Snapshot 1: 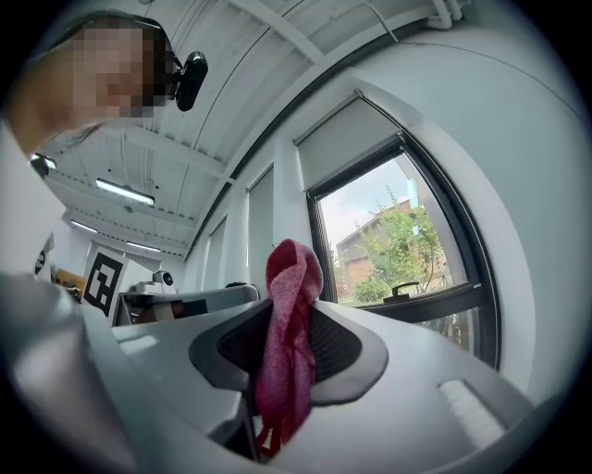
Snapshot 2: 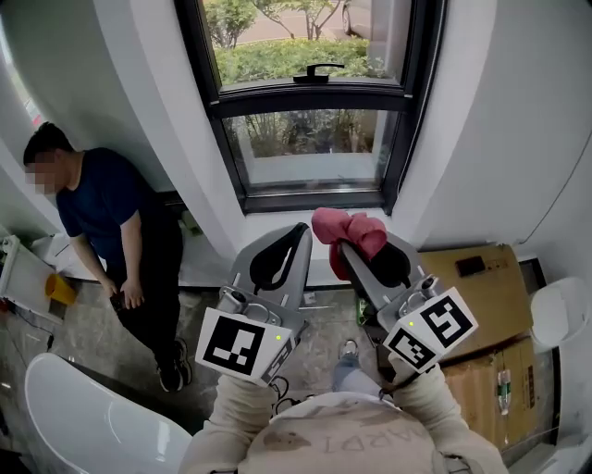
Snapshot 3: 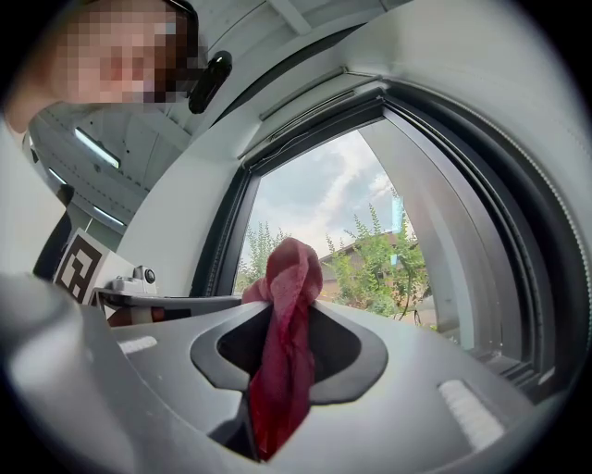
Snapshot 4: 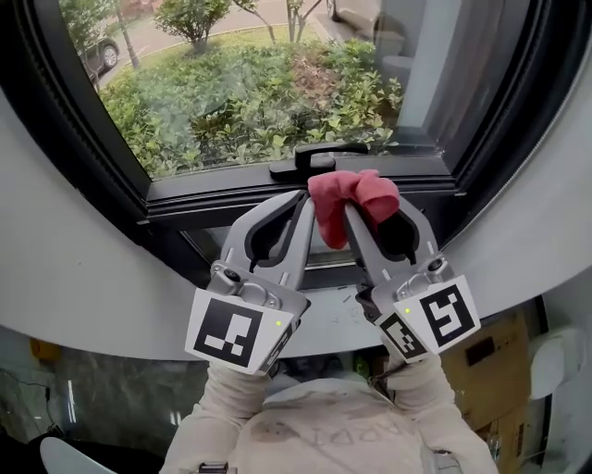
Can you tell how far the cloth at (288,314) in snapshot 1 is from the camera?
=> Roughly 3.2 inches from the viewpoint.
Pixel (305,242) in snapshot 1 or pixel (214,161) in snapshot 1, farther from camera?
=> Pixel (214,161) in snapshot 1, it's more distant.
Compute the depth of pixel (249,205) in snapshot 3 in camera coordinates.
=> About 23.6 inches.
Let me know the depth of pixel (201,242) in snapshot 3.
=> It's roughly 16.6 inches from the lens.
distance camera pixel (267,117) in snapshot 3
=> I'd say 36.0 inches.
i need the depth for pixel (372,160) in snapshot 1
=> Around 28.1 inches.
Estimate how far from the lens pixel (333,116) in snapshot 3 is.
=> Close to 16.7 inches.
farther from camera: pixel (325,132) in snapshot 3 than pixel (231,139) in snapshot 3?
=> No.
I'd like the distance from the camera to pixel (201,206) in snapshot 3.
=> It's about 17.7 inches away.
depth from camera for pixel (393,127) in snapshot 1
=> Looks like 23.3 inches.
